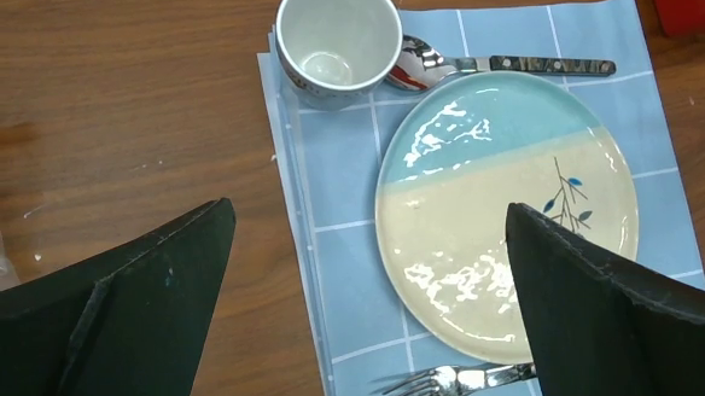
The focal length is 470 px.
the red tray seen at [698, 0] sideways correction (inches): right 10.0
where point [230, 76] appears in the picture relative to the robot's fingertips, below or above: above
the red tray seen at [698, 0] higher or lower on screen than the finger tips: higher
